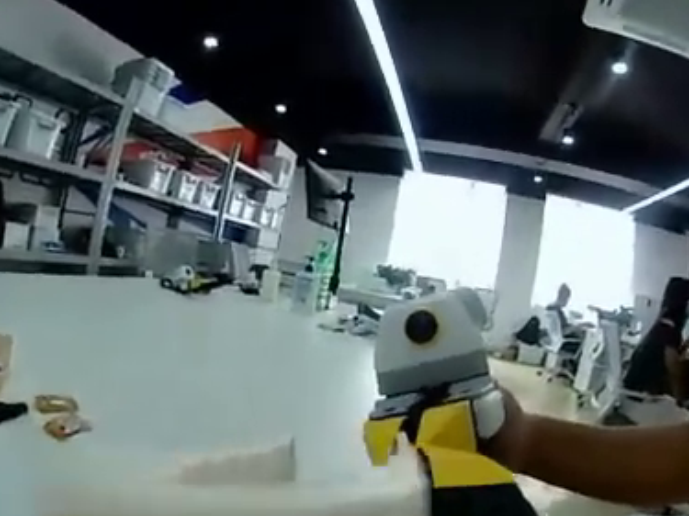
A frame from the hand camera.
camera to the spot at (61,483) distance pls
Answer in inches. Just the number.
6.8
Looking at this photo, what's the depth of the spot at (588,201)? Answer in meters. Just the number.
5.147
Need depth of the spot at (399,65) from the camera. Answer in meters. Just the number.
3.466
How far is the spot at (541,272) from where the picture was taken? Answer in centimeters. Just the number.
522.9
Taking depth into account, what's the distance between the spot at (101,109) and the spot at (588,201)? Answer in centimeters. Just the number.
626.9
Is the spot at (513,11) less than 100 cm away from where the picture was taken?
no
